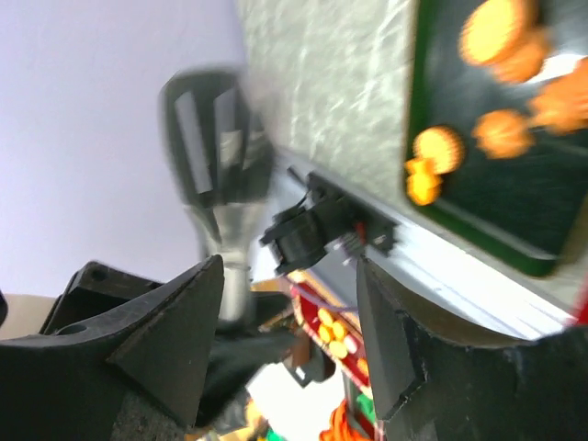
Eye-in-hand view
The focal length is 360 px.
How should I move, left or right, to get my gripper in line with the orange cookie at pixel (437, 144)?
right
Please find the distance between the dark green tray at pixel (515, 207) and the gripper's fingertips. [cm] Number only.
27.4
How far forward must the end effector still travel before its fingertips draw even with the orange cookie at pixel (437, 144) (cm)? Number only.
20.7
